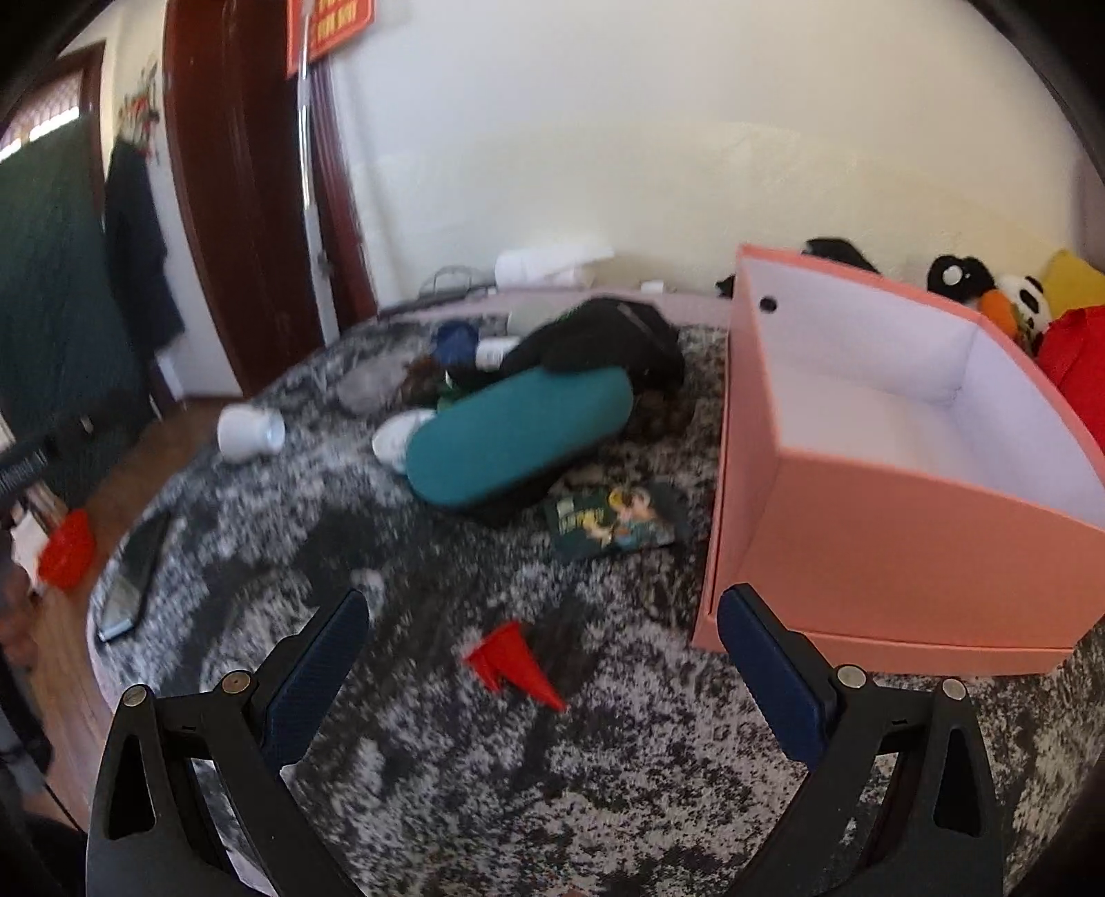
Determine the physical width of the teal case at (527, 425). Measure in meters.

0.066 meters

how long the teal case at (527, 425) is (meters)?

0.162 meters

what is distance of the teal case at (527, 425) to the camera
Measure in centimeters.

27.0 centimeters

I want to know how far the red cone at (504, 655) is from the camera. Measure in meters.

0.191 meters

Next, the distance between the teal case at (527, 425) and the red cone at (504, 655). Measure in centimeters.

14.2 centimeters

